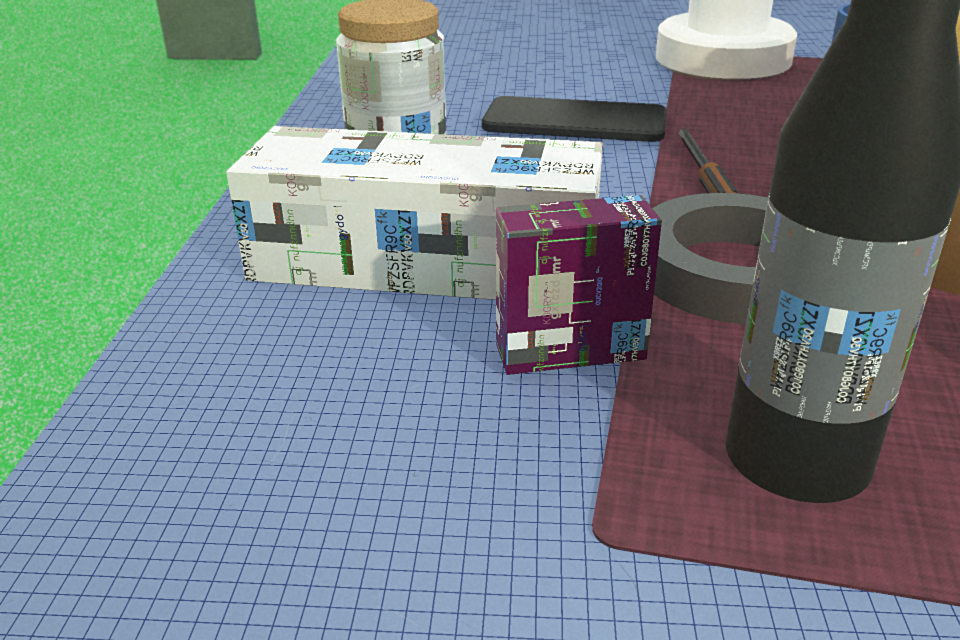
I wonder if the phone at <576, 118> is further away from the camera than the box at <575, 282>.
Yes.
Of the jar at <392, 67> and the spot at <438, 191>, which lies nearer to the camera?
spot at <438, 191>
please estimate depth for the spot at <456, 506>
(Unit: cm)
35.1
